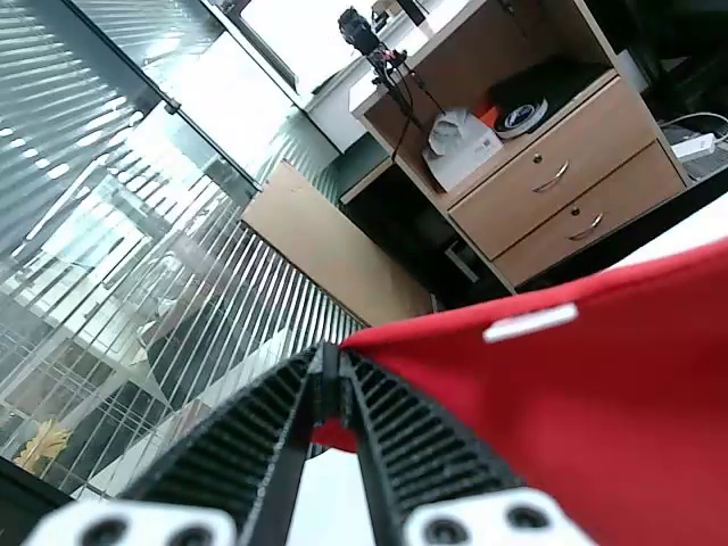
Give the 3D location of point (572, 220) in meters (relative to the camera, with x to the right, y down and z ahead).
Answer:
(0.636, -0.164, 1.565)

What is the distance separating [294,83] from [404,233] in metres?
1.06

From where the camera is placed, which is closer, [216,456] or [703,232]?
[216,456]

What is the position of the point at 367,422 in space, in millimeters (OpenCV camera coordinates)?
(1, 29, 102)

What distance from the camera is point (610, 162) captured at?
1451 mm

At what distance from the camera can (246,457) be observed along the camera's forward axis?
0.09m

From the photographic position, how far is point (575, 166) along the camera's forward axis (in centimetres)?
147.4

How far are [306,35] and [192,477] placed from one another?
273.2 centimetres

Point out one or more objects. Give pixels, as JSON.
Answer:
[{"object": "soft red cloth shirt", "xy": [592, 422]}, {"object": "small white tag", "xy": [529, 324]}]

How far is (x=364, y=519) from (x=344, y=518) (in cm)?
3.8

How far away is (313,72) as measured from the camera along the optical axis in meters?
2.61

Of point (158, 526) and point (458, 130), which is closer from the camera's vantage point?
point (158, 526)

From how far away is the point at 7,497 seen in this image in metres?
0.58

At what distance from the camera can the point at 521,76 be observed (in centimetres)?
171.2

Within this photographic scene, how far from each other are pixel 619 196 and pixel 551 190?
19.1cm

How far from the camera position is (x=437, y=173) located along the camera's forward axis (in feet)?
5.72

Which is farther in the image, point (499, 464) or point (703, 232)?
point (703, 232)

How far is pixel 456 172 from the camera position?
171.0 cm
